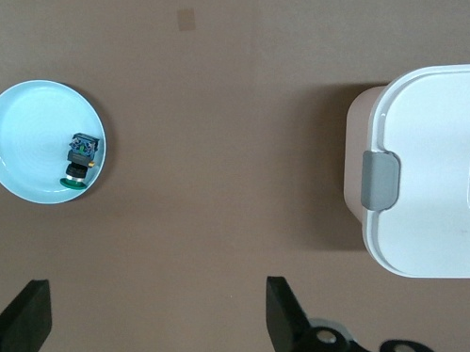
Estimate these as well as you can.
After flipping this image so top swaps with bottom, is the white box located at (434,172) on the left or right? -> right
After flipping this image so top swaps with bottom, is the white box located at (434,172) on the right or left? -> right
